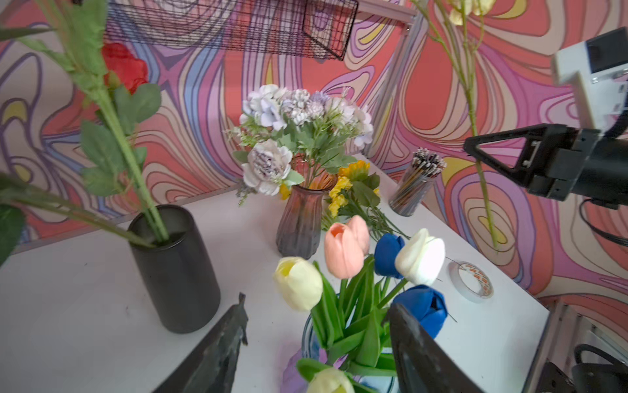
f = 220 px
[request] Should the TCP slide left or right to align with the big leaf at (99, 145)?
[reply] Left.
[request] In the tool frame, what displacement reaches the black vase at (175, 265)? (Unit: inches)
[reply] Left 6.8 inches, down 4.3 inches, forward 5.6 inches.
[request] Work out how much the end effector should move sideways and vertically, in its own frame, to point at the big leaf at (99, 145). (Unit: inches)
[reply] Left 9.6 inches, up 0.9 inches.
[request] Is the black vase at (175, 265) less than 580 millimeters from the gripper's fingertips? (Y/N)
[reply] Y
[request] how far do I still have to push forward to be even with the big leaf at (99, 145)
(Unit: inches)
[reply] About 7.1 inches.
